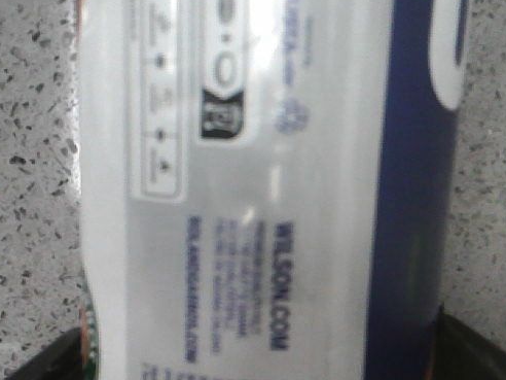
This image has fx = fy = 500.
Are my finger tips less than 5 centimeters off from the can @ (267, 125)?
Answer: No
